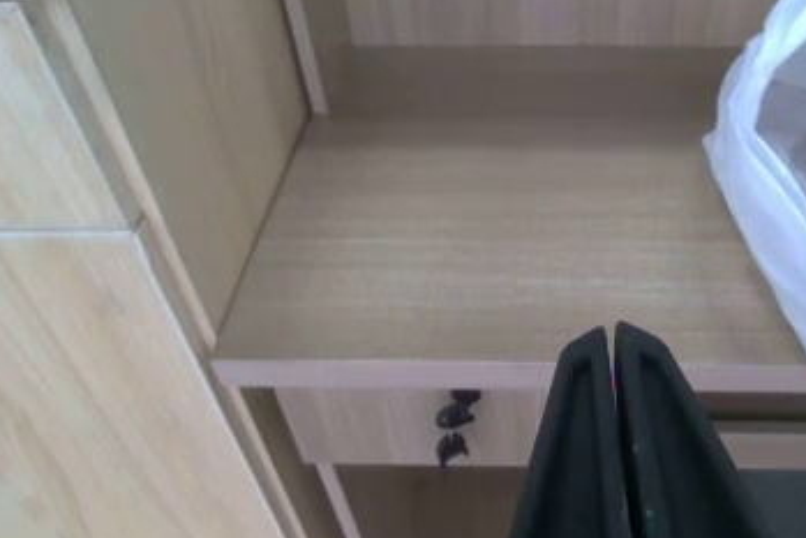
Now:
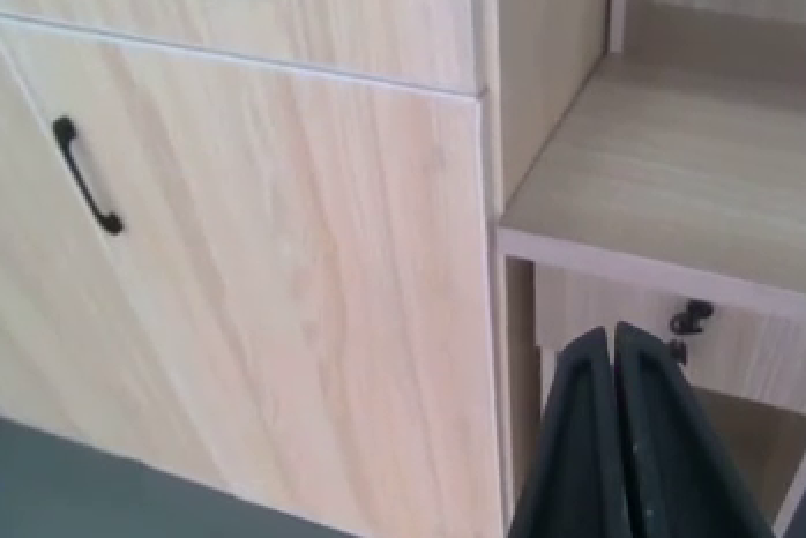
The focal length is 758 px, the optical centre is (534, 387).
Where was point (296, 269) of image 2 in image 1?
out of view
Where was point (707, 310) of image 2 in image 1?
[474, 396]
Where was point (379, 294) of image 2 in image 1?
[100, 453]
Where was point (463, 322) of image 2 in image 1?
[209, 461]
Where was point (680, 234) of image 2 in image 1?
[423, 319]
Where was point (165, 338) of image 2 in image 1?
out of view
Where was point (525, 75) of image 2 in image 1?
[195, 181]
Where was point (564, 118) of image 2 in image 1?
[274, 204]
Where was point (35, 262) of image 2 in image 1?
out of view
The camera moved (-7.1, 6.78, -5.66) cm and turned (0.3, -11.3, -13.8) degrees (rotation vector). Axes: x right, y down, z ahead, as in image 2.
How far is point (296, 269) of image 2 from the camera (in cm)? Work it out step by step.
Match in image 1: out of view, so can't triangulate
Depth ≈ 65.5 cm
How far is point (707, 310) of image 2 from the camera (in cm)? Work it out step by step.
Match in image 1: (474, 396)
Lens distortion: small
Without the rotation = (474, 396) rotated by (-0.3, 11.3, 13.8) degrees = (622, 403)
Parallax in y = 403 - 310 = 93 px
Pixels from centre = 403 - 387 = 16 px
Depth = (focal length · move down - pixels from centre · move ahead) / parallax = (758 · 6.78 - 16 · (-5.66)) / 93 = (5139.24 - (-90.56)) / 93 = 5229.8 / 93 = 56.2 cm
